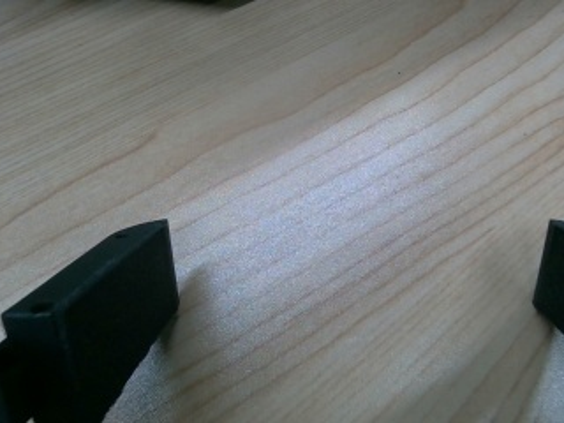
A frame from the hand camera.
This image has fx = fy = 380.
(1) distance camera the surface at [143, 395]
Give it in inches.
Solution: 3.6 inches
(2) What's the distance between the surface at [228, 335] and the surface at [161, 178]? Give it in inches.
Solution: 2.3 inches
(3) Camera-to-surface at [499, 355] range? Give it in inches.
Solution: 4.2 inches
(4) Need depth of the surface at [474, 372] from the camera. Give it in inches.
Solution: 4.2 inches
(5) What's the distance between the surface at [499, 355] and the surface at [326, 406]? Give it in inches.
Solution: 2.1 inches
